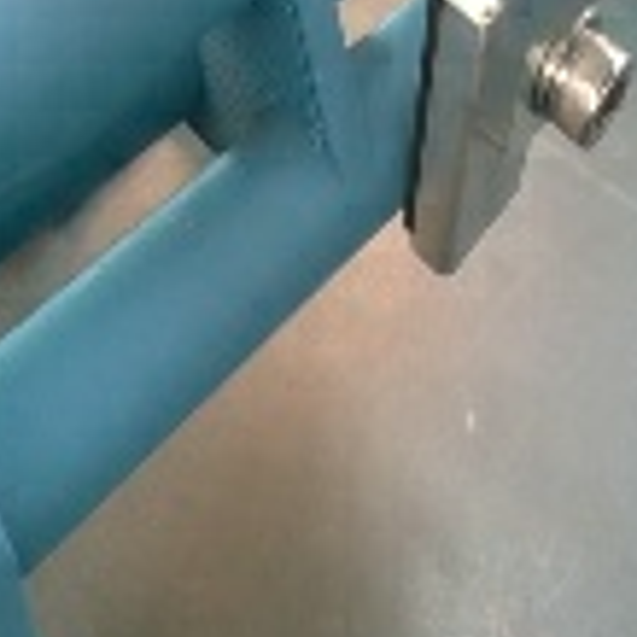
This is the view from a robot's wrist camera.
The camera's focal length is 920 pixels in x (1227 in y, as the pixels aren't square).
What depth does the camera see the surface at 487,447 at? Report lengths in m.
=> 0.233 meters.
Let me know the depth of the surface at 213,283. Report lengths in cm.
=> 11.0 centimeters.
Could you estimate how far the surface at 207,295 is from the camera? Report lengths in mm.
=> 110 millimeters.
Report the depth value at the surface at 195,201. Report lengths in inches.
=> 4.5 inches.
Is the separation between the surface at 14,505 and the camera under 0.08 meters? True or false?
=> False.
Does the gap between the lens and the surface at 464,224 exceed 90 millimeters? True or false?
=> True.
